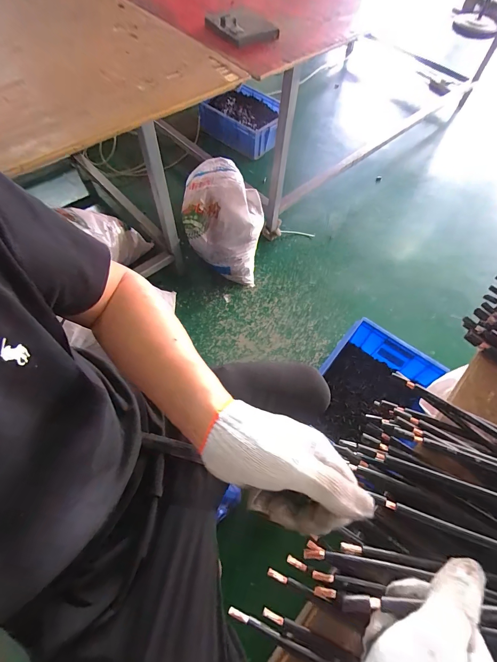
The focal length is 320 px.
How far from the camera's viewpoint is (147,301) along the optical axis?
36.5 cm

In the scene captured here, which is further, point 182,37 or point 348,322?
point 348,322

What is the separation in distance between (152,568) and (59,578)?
0.377 ft

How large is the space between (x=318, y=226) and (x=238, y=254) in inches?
21.58

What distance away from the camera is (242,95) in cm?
206.4

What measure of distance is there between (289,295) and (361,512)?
121.3cm

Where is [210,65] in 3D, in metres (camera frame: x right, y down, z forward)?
(-0.099, -0.703, 0.842)

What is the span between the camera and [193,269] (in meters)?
1.555

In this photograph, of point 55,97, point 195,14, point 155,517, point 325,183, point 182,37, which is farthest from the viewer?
point 325,183

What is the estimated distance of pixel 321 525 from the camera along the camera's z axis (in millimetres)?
256

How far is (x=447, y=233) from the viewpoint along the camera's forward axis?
5.714 ft

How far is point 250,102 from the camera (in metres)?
2.019

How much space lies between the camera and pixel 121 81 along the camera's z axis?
78.6 centimetres

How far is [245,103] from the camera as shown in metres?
2.006

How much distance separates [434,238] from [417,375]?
0.976 metres

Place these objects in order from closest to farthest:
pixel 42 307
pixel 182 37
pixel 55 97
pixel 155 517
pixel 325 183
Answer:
1. pixel 42 307
2. pixel 155 517
3. pixel 55 97
4. pixel 182 37
5. pixel 325 183

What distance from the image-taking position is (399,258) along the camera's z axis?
1657 millimetres

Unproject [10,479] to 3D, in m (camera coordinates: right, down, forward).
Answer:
(-0.199, 0.124, 0.266)

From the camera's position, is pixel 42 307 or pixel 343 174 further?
pixel 343 174

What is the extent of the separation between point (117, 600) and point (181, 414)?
319 millimetres

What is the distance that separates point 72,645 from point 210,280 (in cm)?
126.8

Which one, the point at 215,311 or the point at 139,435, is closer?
the point at 139,435

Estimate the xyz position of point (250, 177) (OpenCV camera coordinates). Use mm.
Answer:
(11, -923, 1917)
